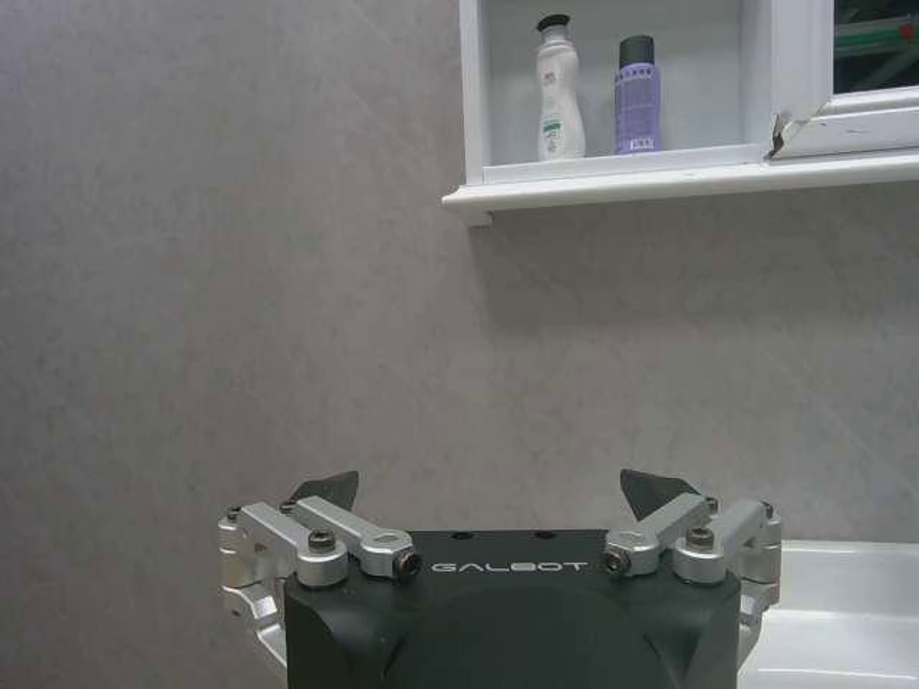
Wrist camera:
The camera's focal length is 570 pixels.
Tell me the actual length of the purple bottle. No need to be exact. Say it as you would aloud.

eleven centimetres

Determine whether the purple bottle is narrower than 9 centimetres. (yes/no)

yes

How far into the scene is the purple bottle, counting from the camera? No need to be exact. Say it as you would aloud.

fifty-five centimetres

